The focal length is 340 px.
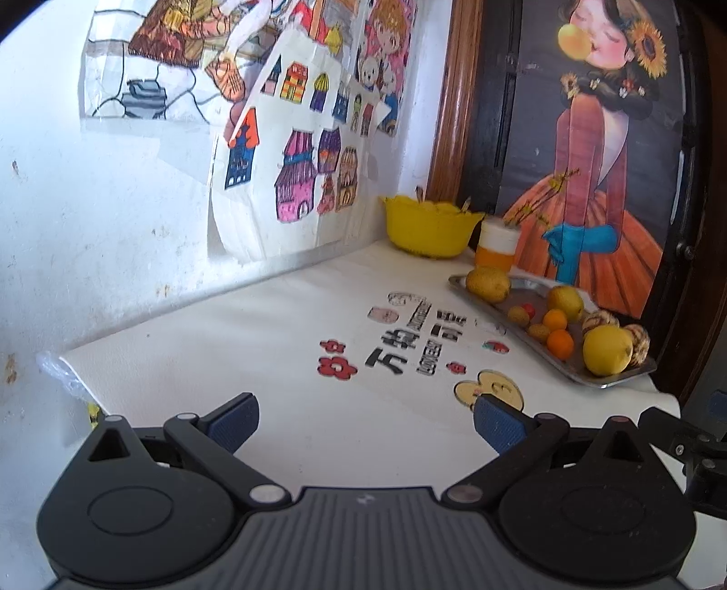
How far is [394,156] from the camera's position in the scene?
0.68m

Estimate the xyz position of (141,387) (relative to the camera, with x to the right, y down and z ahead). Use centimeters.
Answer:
(-12.3, 4.0, 15.2)

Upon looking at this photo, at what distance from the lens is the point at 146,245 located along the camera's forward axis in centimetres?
21.5

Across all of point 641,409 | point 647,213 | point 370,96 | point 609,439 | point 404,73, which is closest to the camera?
point 609,439

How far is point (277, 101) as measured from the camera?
11.33 inches

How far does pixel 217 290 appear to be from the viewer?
1.015 ft

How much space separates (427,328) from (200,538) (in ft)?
1.08

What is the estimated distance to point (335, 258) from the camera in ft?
1.74

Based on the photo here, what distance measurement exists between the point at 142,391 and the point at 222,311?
0.426 feet

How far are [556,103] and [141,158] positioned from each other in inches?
40.68

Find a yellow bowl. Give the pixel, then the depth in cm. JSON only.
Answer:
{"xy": [429, 232], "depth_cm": 59.9}

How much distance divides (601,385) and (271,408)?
29.4 centimetres

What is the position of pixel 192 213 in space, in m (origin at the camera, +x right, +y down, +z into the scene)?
(-0.147, -0.085, 0.250)

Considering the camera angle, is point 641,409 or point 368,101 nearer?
point 641,409

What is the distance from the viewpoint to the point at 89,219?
15.9 centimetres

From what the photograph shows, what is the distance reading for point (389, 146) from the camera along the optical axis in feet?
2.10

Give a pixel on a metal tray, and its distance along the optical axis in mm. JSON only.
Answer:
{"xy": [623, 378], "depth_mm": 275}

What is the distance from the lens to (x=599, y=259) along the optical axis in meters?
0.84

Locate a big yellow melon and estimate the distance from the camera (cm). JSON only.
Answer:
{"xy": [607, 350], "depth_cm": 27.9}

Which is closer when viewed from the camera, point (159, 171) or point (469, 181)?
point (159, 171)
